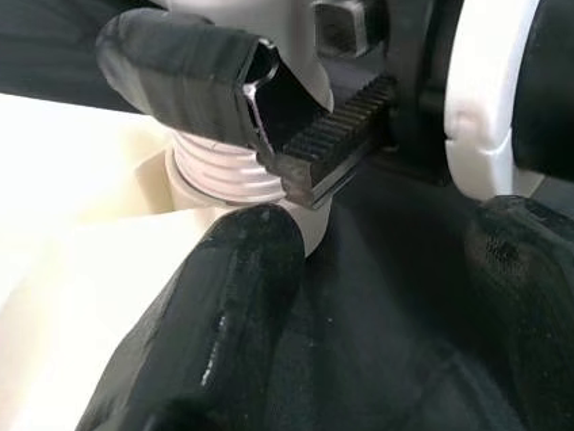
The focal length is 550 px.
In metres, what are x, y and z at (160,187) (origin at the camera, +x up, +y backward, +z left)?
(0.008, -0.162, 0.036)

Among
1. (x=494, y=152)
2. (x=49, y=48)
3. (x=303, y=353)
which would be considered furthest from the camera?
(x=49, y=48)

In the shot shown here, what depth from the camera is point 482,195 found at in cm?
10.0

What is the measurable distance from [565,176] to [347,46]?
0.153ft

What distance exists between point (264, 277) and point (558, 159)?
54 mm

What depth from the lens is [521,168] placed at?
0.099m

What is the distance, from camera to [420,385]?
0.501ft

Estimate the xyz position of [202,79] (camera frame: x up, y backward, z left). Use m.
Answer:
(0.025, -0.101, 0.015)

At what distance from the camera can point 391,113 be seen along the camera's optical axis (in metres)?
0.107

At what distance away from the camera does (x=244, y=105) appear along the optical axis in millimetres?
97

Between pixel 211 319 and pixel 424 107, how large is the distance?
5.9 cm

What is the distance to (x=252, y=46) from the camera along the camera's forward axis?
0.097m

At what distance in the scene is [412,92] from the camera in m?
0.101

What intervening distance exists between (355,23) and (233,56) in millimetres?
23

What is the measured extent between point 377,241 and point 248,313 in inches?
4.55

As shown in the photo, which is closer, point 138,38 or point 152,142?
point 138,38

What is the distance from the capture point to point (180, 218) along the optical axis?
15.3cm

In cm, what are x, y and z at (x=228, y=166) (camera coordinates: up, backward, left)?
(1.2, -13.6, 1.4)

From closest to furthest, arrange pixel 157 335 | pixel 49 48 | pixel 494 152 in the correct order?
pixel 157 335 < pixel 494 152 < pixel 49 48

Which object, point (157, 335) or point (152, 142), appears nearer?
point (157, 335)

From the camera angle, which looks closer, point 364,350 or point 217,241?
point 217,241

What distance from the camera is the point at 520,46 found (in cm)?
8.4

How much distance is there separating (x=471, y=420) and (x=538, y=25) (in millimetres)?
106
